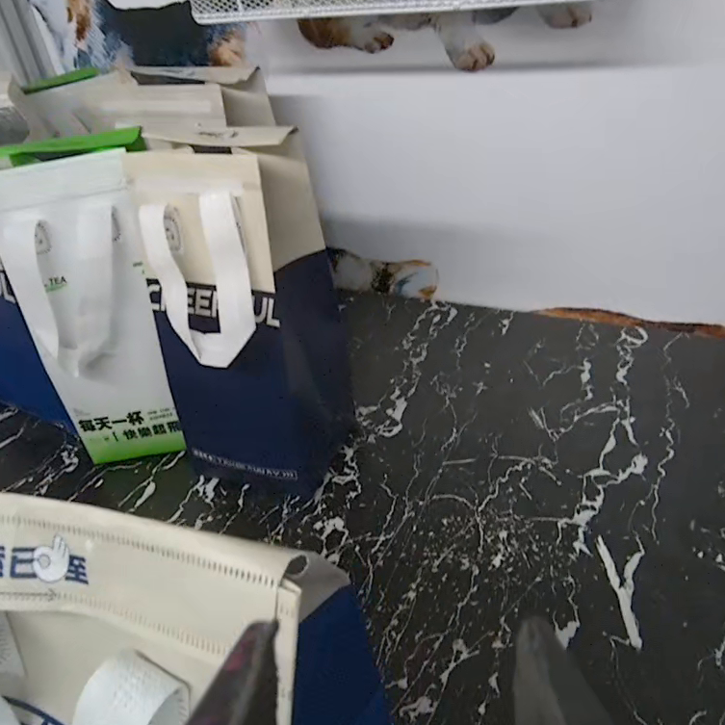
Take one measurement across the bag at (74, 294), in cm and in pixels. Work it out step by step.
Physical size ≈ 26.5 cm
Edge pixels: (47, 161), (108, 462)
Size in pixels = √((108 − 47)² + (462 − 161)²) = 307 px
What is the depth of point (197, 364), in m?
0.507
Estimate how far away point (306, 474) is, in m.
0.523
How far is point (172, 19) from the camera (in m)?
0.775
